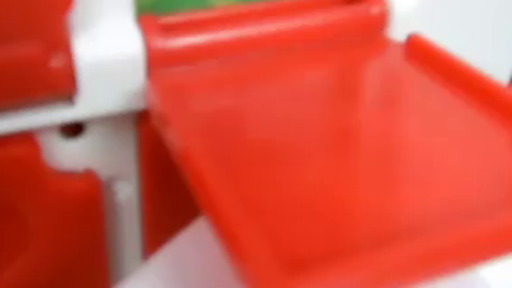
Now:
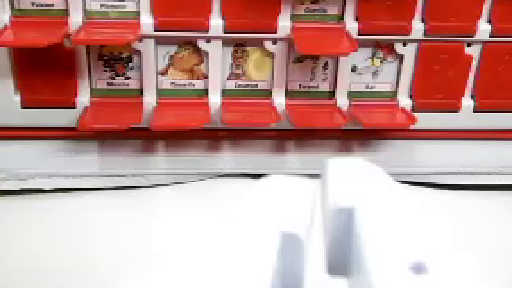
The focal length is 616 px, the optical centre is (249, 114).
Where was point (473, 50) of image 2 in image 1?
[102, 151]
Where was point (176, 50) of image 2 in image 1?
out of view
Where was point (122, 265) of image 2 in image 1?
out of view
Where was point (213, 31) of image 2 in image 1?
out of view
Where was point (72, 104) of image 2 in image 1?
out of view
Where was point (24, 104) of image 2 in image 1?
out of view
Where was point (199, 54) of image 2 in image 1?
out of view
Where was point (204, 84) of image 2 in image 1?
out of view
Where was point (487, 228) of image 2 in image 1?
out of view
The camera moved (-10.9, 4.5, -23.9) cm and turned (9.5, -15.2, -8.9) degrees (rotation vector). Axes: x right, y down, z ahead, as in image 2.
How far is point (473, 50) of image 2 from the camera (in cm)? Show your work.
Match in image 1: (102, 151)
Lens distortion: small
Corrected for the turn = (102, 151) rotated by (-9.5, 15.2, 8.9) degrees = (255, 242)
Disparity in x = 255 - 473 = -218 px
Pixels from centre = 255 - 249 = 6 px
Depth = (focal length · move right - pixels from centre · move ahead) / disparity = (616 · (-10.9) - 6 · (-23.9)) / (-218) = (-6714.4 - (-143.4)) / (-218) = -6571 / (-218) = 30.1 cm
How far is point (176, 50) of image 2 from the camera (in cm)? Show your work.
Match in image 1: out of view, so can't triangulate
Estimated depth ≈ 29.6 cm
